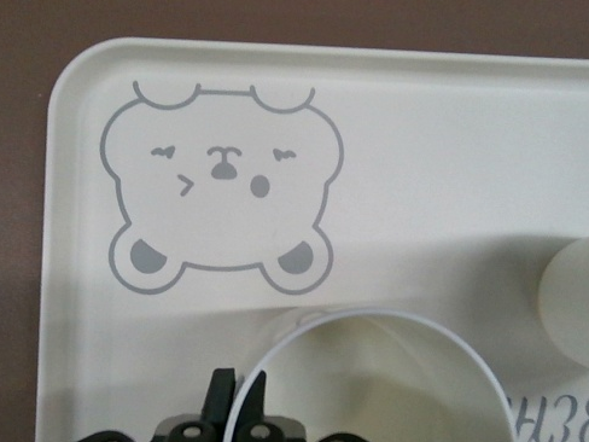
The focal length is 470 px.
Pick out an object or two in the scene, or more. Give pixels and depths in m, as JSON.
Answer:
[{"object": "gripped cup", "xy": [385, 413], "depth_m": 0.188}]

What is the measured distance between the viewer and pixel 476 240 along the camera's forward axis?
0.213 metres

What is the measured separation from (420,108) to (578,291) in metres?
0.100

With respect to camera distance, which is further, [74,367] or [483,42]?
[483,42]

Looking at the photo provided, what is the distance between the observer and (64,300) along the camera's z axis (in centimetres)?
18.3

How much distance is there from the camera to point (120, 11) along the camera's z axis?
0.670 ft

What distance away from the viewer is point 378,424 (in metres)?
0.188

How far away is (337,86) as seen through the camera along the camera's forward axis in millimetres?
212

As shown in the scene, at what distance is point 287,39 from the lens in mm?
213

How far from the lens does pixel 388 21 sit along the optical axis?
0.724 ft

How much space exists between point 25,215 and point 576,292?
0.225 m

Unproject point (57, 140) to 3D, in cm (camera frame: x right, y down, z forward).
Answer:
(-9.6, -3.3, 18.5)

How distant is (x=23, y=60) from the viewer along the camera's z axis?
19.6 cm

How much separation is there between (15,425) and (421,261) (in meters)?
0.183

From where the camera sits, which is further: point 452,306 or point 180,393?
point 452,306

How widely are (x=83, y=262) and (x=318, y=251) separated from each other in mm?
98

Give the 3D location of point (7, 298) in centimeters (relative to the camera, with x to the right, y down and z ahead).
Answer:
(-11.8, 3.2, 18.4)
